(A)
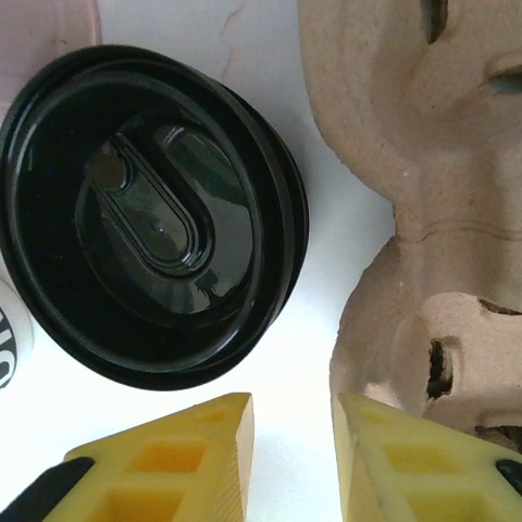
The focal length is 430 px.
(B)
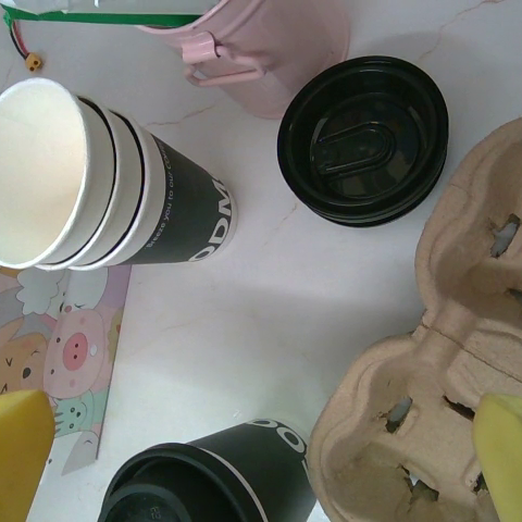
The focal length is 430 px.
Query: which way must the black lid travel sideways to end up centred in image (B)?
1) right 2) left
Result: 2
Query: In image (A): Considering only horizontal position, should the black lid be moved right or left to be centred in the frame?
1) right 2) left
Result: 1
